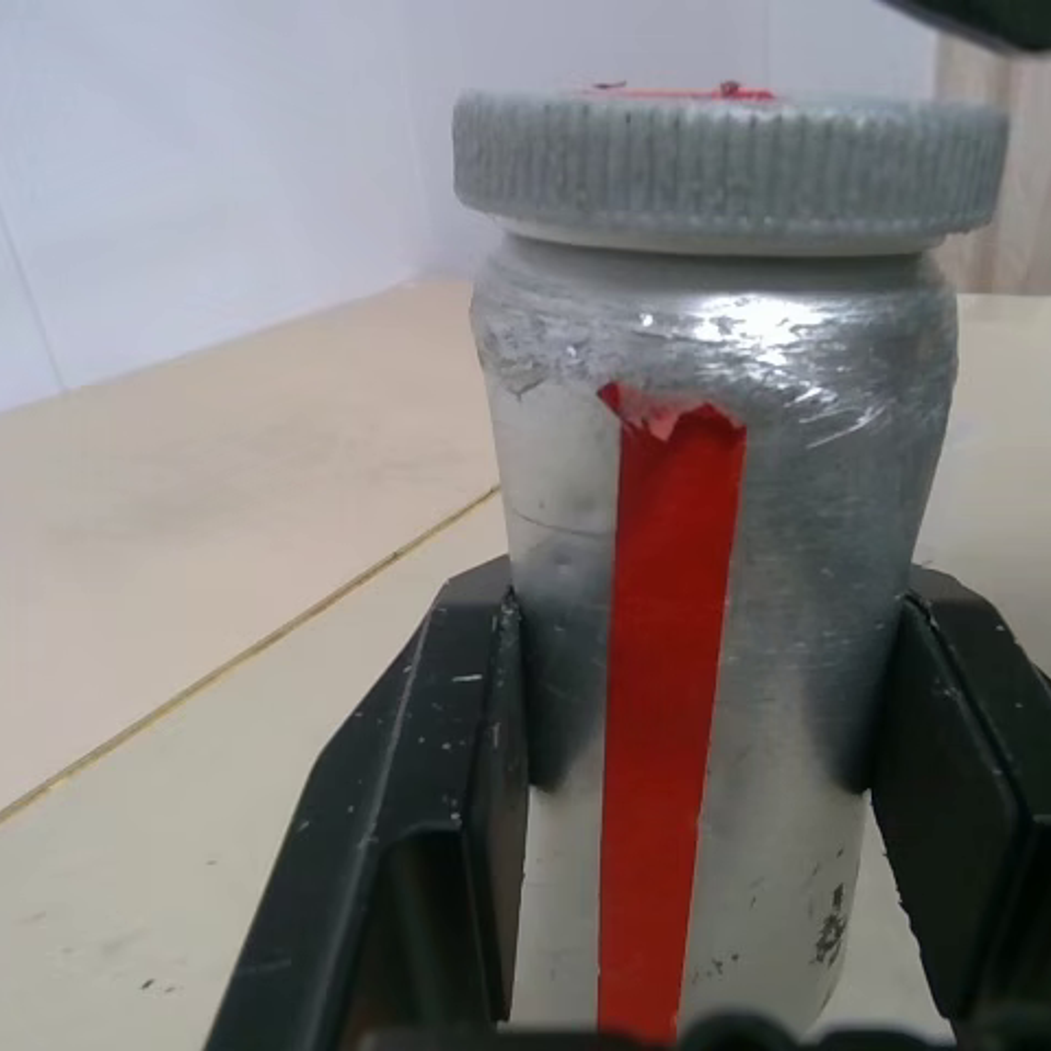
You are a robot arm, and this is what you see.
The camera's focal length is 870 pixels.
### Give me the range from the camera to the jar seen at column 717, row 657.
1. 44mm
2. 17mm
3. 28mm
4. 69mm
4

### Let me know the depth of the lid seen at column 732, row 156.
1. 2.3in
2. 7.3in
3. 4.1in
1

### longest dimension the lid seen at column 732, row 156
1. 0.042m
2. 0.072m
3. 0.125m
1

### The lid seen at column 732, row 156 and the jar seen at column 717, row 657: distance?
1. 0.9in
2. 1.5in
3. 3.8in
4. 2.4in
2

